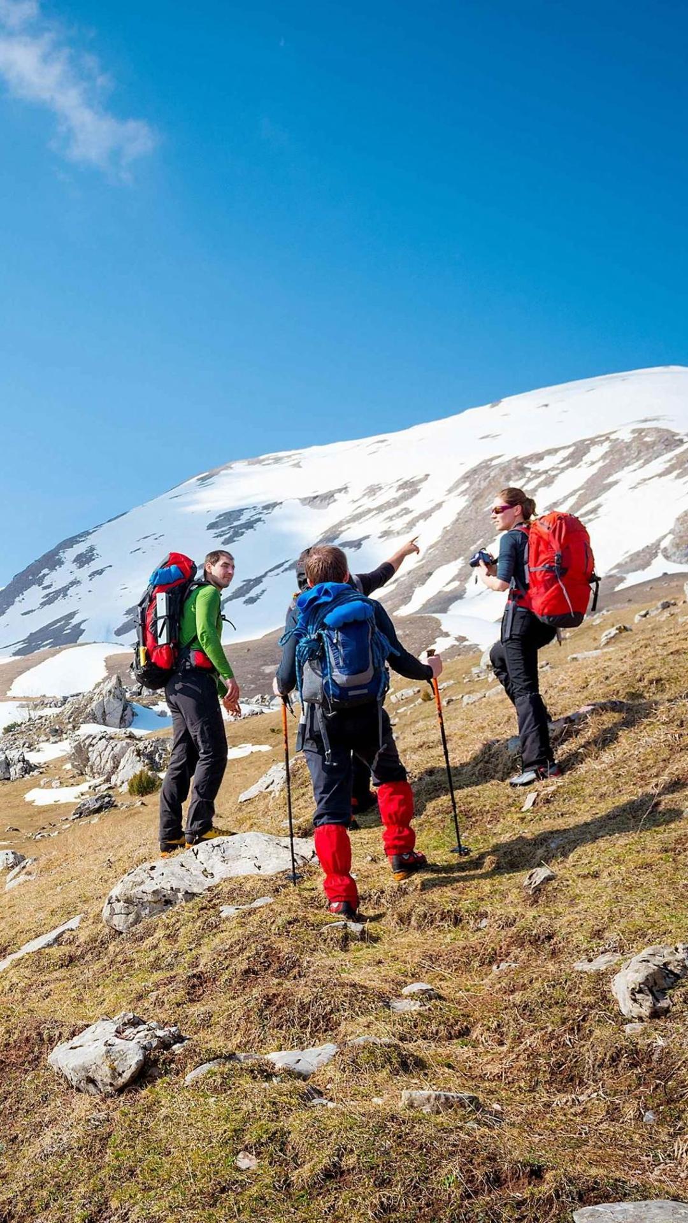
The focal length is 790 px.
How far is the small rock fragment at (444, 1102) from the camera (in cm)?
383.8
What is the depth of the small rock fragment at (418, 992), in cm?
518.8
